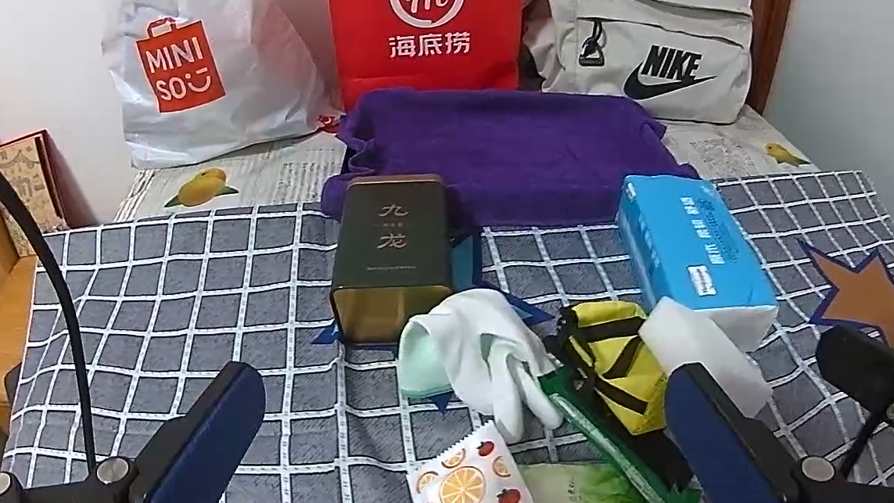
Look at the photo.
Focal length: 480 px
The photo places the towel at a depth of 52.6 cm.
The photo places the table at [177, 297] at a depth of 34.9 cm.
The photo places the tissue pack at a depth of 32.2 cm.
The photo places the tin at a depth of 30.4 cm.
The photo places the glove at a depth of 27.5 cm.
The actual distance between the glove at [490, 360] and the tissue pack at [694, 250] is close to 17.0 cm.
Side to side, the width of the tin is about 7.7 cm.
